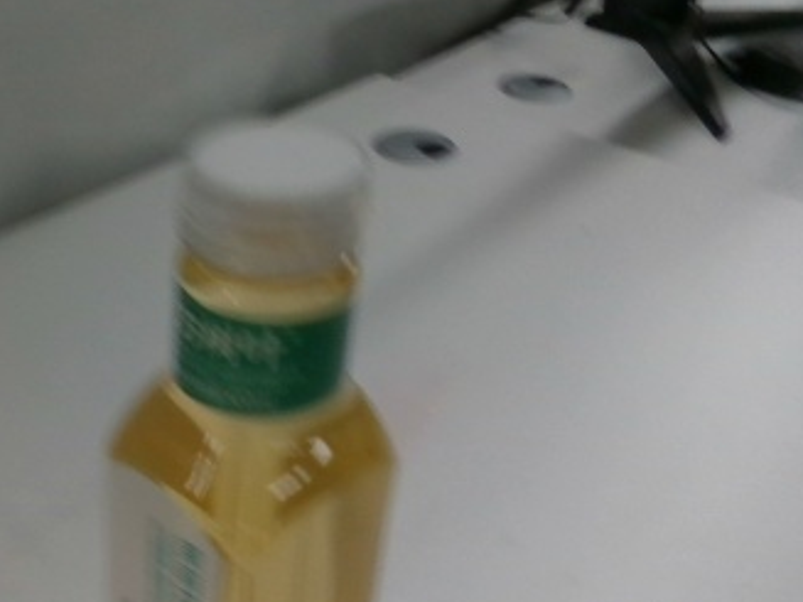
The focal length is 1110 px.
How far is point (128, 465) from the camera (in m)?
0.220
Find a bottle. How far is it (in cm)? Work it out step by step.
Position in the image: (249, 450)
Edges: (121, 430), (381, 430)
Span in pixels = 381 - 121 = 260 px
True span: about 5.3 cm
Depth = focal length * true span / span in pixels = 1110 * 5.3 / 260 = 22.6 cm
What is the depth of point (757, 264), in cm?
55.8
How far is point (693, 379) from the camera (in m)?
0.468
